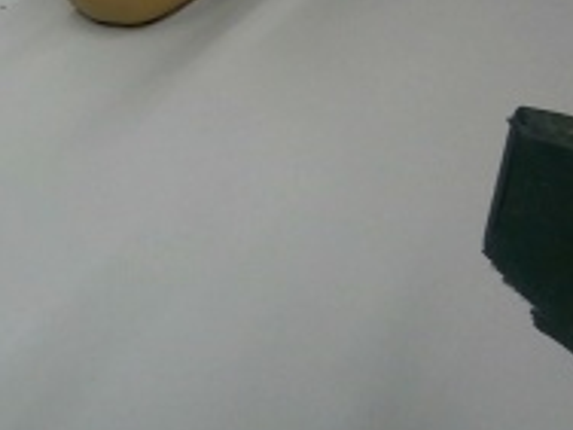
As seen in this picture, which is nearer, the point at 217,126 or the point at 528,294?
the point at 528,294

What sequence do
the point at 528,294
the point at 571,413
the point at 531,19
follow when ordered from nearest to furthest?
the point at 528,294
the point at 571,413
the point at 531,19

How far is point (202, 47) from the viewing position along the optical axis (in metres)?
0.275

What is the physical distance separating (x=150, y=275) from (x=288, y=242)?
41mm

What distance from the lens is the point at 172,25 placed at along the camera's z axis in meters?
0.290

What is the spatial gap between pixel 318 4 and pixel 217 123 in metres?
0.088

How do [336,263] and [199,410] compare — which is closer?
[199,410]

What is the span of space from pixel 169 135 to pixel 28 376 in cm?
10.1

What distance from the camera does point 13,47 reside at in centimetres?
29.2

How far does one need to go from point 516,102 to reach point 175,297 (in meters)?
0.130

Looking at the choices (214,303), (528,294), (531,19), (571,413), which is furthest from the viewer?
(531,19)

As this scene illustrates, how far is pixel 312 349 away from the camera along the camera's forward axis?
0.558ft

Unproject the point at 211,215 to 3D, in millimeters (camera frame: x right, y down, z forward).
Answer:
(-24, 0, 205)

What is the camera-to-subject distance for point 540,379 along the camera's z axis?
0.162 meters

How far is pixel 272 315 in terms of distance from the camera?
0.582 ft

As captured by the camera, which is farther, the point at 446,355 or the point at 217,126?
the point at 217,126

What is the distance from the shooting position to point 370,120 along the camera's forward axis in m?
0.231

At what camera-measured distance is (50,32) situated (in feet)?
0.983

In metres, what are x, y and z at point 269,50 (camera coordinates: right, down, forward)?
(-0.007, -0.067, 0.268)

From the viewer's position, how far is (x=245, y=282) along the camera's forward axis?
0.186m

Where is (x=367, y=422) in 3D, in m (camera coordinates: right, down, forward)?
(0.017, 0.046, 0.156)

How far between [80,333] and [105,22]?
6.93 inches

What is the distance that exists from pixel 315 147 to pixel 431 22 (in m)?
0.086
